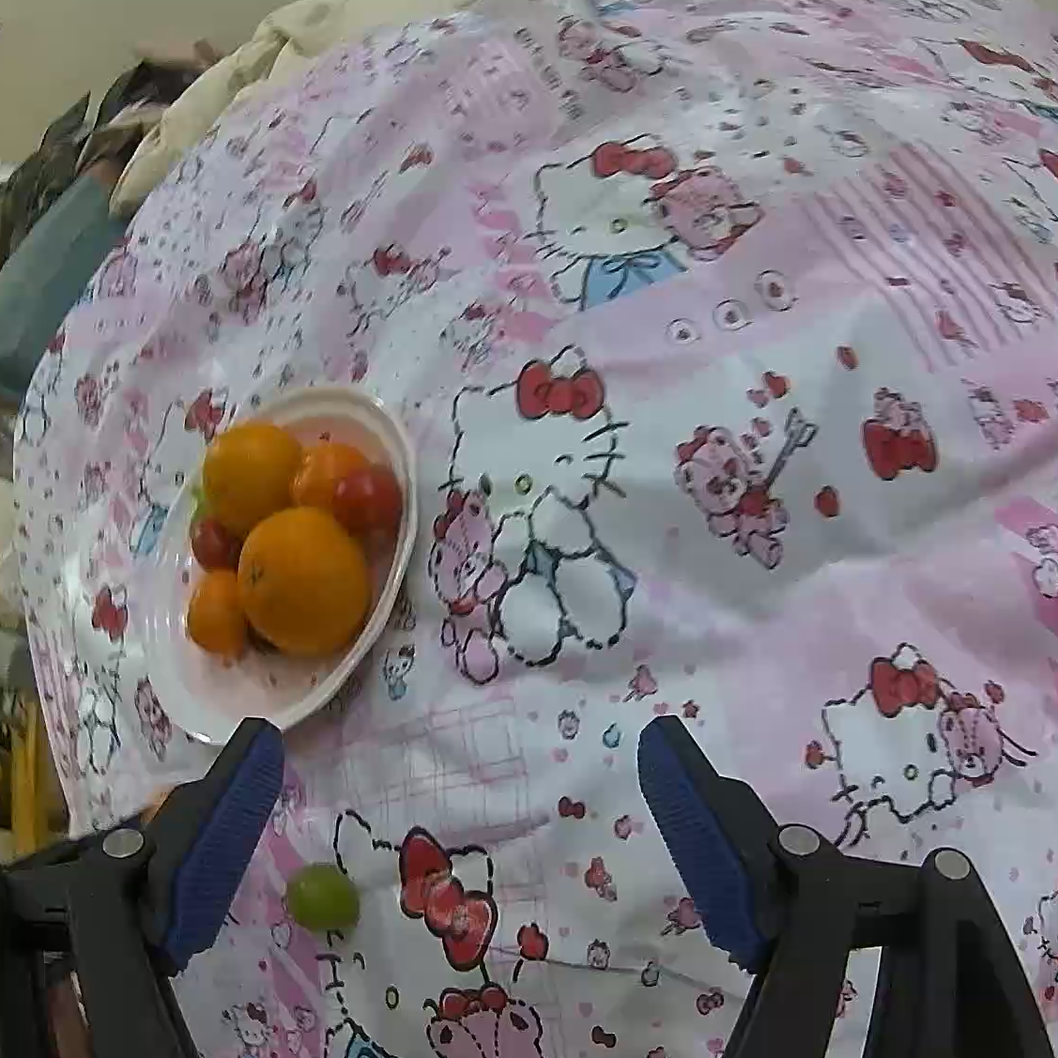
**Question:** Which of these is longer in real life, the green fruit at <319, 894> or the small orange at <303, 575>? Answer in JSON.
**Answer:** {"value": "small orange"}

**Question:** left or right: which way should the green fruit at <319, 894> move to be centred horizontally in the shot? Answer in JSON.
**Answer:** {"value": "right"}

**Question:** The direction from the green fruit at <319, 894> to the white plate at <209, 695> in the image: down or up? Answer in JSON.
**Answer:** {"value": "up"}

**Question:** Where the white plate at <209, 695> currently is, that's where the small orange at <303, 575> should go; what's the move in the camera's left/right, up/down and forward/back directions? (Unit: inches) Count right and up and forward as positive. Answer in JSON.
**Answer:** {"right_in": -2.8, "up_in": -2.5, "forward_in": 2.3}

